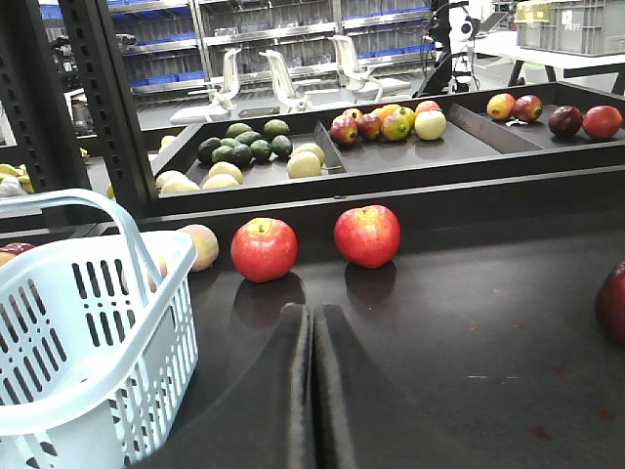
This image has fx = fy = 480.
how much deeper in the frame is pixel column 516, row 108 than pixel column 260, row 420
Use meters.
1.319 metres
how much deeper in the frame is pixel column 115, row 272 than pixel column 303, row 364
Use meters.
0.464 metres
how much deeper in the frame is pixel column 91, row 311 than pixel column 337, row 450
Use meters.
0.504 metres
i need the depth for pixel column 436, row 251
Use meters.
0.751 metres
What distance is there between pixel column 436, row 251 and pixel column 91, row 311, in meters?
0.490 metres
